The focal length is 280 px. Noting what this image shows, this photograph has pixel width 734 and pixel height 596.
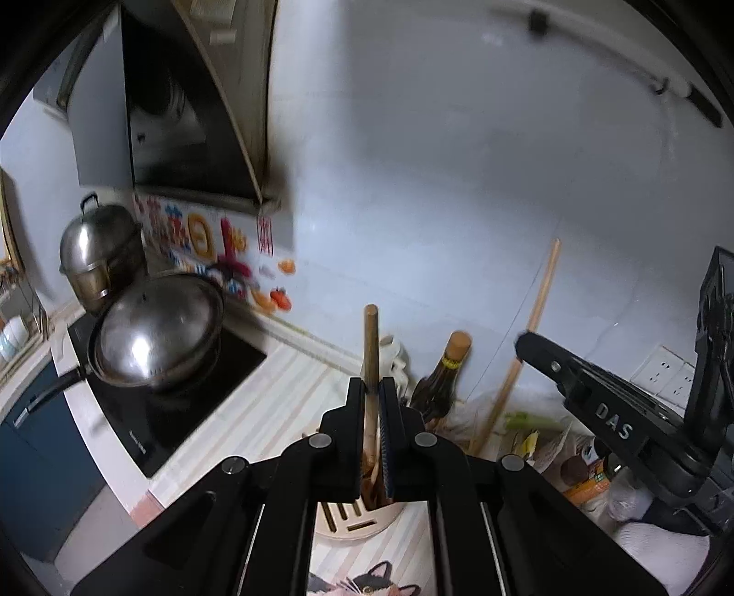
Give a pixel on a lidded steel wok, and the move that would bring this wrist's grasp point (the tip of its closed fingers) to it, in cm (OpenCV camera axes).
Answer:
[156, 330], offset (-39.5, 0.1, 28.4)

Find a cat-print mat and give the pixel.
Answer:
(363, 582)

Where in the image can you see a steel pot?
(99, 252)

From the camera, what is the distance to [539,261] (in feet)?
1.035

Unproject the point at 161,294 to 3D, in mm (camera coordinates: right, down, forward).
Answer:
(-416, -35, 451)

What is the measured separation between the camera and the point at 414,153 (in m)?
0.312

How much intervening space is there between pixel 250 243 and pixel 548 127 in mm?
563

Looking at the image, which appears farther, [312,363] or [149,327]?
[312,363]

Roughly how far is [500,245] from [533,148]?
13.6cm

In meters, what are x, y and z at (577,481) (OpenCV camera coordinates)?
(0.358, 0.292, 0.315)

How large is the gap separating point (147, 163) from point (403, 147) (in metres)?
0.580

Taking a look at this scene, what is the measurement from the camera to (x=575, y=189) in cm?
24.2

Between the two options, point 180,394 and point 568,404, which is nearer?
point 568,404

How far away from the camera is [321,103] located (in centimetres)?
31.4

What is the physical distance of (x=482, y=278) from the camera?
37.1cm

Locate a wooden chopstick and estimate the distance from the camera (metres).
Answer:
(370, 339), 0.126 metres

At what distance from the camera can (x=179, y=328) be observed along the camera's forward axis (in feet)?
1.476

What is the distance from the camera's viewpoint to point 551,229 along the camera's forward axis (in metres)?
0.286

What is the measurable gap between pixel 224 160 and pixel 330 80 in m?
0.188

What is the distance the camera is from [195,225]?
605 mm

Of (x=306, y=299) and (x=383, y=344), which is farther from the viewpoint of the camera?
(x=306, y=299)

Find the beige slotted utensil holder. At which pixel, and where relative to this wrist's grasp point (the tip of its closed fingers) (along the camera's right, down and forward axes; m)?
(353, 521), offset (-0.014, 0.170, 0.089)

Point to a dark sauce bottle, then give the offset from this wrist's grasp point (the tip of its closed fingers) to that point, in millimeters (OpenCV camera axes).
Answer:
[441, 381], offset (116, 76, 300)
